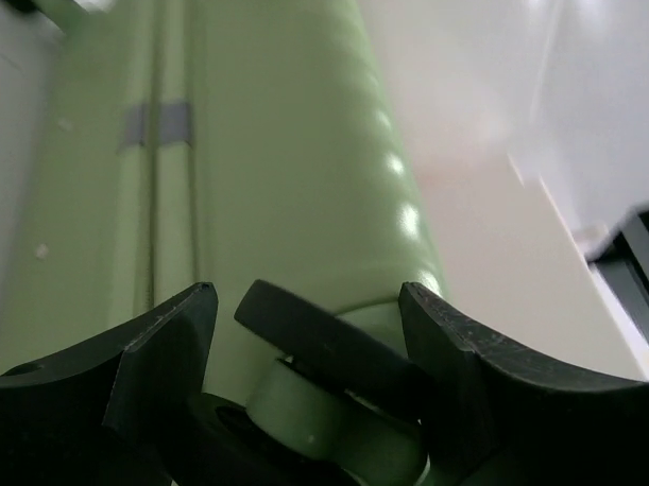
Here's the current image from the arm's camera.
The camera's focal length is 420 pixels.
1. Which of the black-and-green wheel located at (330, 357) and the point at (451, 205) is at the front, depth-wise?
Should be the black-and-green wheel located at (330, 357).
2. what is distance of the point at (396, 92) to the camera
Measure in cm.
The camera is 71.3 cm from the point at (396, 92).
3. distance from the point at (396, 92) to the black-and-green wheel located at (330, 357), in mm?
Best guess: 691 mm.
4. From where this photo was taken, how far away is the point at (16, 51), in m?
0.300 m, roughly.
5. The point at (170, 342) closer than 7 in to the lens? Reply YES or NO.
YES
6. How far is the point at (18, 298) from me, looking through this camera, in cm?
Approximately 24.1 cm.
